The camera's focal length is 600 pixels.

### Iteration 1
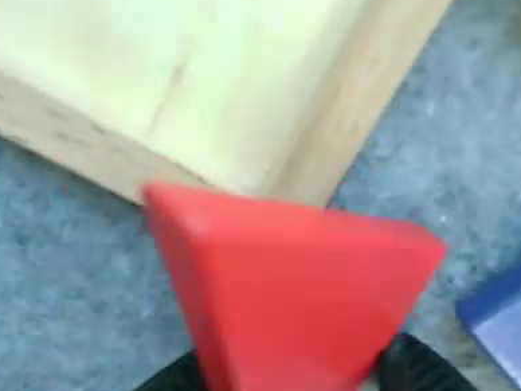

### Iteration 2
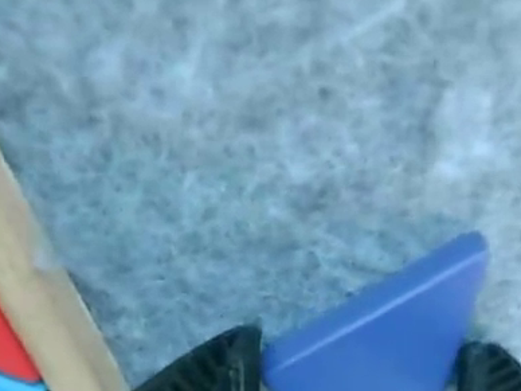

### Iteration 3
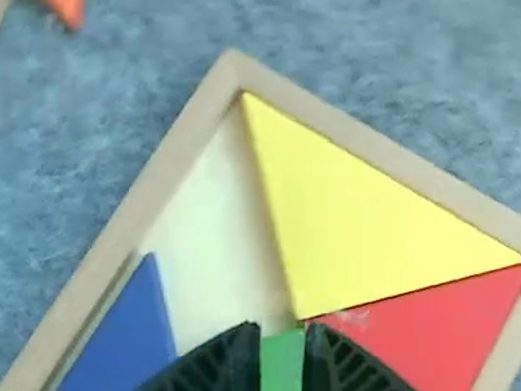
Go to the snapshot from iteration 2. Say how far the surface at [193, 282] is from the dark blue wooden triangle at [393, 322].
3.9 centimeters
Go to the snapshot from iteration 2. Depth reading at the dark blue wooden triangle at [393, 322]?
10.5 centimeters

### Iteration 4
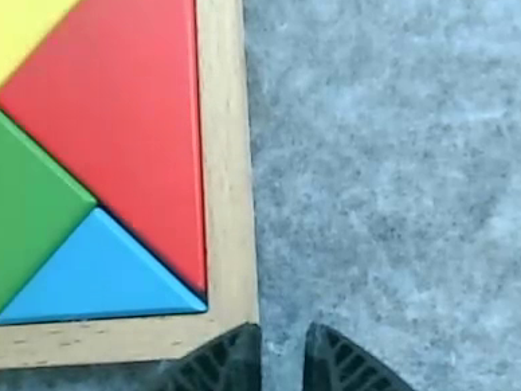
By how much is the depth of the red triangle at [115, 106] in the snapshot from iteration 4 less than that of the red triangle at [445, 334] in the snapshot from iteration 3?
2.7 centimeters
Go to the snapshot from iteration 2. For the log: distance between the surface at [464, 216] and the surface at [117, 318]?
7.0 centimeters
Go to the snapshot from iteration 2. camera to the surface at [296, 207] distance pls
11.0 centimeters
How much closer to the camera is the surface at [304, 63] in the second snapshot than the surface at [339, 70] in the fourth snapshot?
4.7 centimeters
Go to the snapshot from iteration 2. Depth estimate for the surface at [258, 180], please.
10.8 centimeters
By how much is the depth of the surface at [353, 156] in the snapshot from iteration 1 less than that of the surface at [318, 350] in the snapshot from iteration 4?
2.2 centimeters
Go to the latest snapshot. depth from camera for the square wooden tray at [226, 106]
14.1 centimeters
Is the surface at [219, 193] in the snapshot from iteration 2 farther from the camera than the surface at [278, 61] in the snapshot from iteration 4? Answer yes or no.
no
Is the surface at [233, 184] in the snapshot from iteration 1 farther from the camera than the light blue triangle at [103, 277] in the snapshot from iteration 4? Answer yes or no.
no
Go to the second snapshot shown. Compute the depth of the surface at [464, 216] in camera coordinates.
10.7 centimeters
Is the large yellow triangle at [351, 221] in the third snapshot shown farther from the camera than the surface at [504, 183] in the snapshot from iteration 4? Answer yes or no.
yes
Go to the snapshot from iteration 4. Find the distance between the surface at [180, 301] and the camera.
13.4 centimeters
